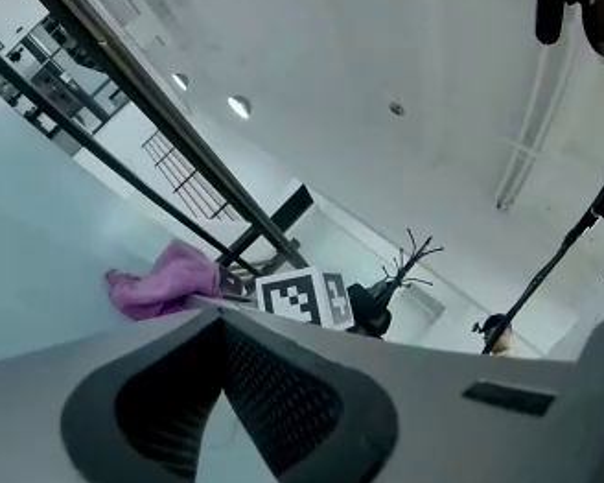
Which is farther from the spot the photo was taken from, the spot at pixel (x=229, y=253) or the spot at pixel (x=107, y=37)?
=> The spot at pixel (x=229, y=253)
Checking: how far is the spot at pixel (x=231, y=259) from my camera right now?
=> 118.0 centimetres
What's the camera's distance to the spot at pixel (x=74, y=15)?
=> 31.1 centimetres
50 centimetres: is the spot at pixel (x=209, y=168) farther than that from the camera?
=> Yes
Work out how far the spot at pixel (x=310, y=316) is from the camera's viewpoint.
=> 26.4 centimetres
How far is the spot at pixel (x=80, y=8) from where the picture was taken?
=> 30.9 centimetres
